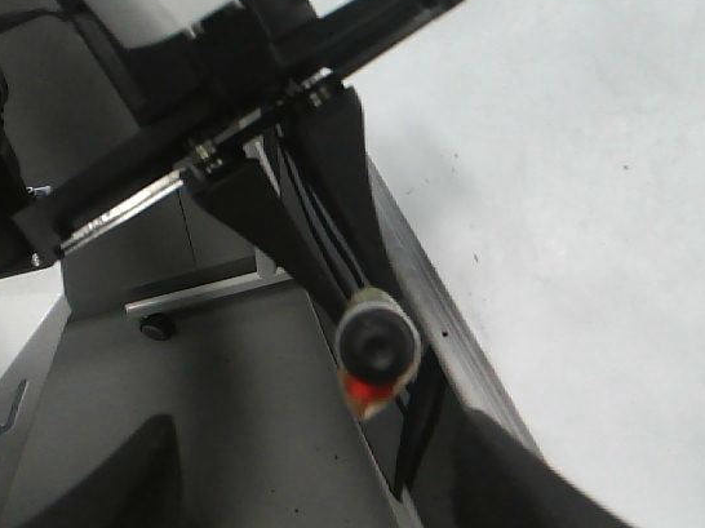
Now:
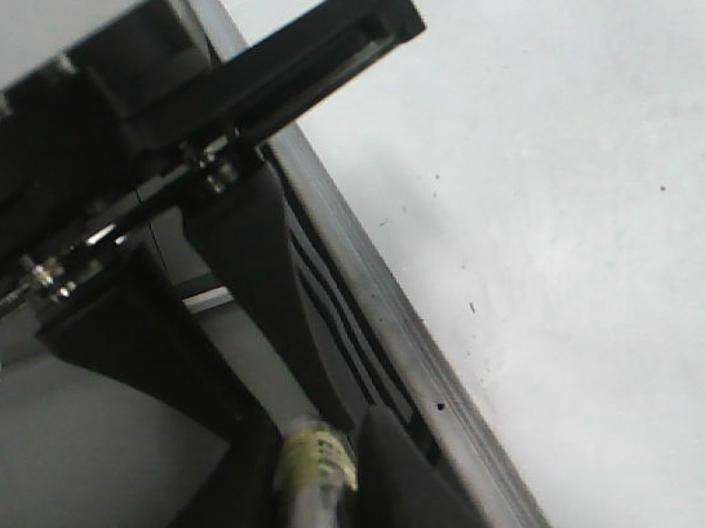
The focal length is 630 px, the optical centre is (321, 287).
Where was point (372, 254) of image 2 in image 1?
[398, 217]
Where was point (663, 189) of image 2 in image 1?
[625, 167]
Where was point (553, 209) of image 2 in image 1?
[543, 182]
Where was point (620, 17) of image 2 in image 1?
[605, 36]
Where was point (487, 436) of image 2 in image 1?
[479, 356]
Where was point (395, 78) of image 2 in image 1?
[427, 75]
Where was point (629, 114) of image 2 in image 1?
[606, 110]
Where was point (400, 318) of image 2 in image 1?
[418, 267]
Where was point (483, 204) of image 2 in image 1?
[490, 178]
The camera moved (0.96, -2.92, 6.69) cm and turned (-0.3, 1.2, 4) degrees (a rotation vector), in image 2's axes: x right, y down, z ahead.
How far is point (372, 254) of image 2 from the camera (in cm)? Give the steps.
In image 1: (398, 217)
Lens distortion: small
Corrected for the turn = (398, 217) rotated by (0.3, -1.2, -4) degrees = (380, 209)
Disparity in y = 209 - 254 = -45 px
Pixels from centre = 209 - 287 = -78 px
Depth = (focal length * move down - pixels from centre * move ahead) / disparity = (630 * (-2.92) - (-78) * 6.69) / (-45) = (-1839.6 - (-521.82)) / (-45) = -1317.78 / (-45) = 29.3 cm
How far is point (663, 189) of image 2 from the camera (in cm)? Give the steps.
In image 1: (625, 167)
Lens distortion: small
Corrected for the turn = (625, 167) rotated by (0.3, -1.2, -4) degrees = (600, 144)
Disparity in x = 600 - 663 = -63 px
Pixels from centre = 600 - 321 = 279 px
Depth = (focal length * move right - pixels from centre * move ahead) / disparity = (630 * 0.96 - 279 * 6.69) / (-63) = (604.8 - 1866.51) / (-63) = -1261.71 / (-63) = 20.0 cm
